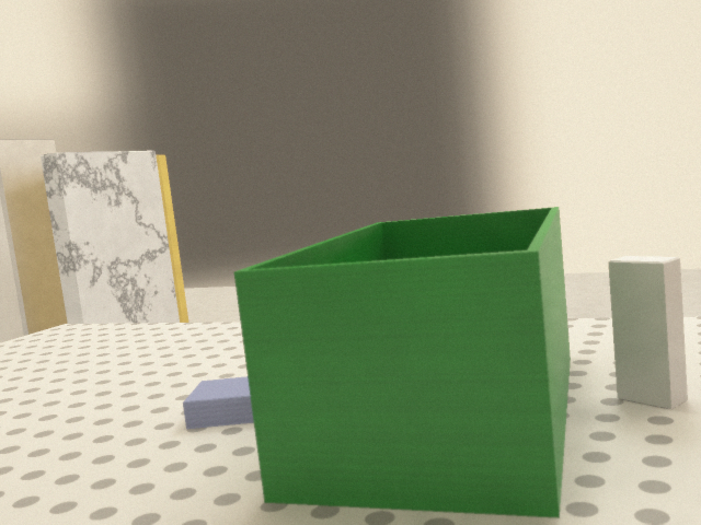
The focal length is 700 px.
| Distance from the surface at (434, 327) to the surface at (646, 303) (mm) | 140 |
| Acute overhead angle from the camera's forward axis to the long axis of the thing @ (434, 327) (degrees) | 19 |
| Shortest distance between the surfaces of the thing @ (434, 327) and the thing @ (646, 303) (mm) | 24 |
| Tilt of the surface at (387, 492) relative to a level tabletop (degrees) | 90 |
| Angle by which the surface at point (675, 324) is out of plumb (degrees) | 0 |
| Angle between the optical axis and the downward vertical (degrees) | 83 |
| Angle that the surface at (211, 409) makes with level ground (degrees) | 90 |
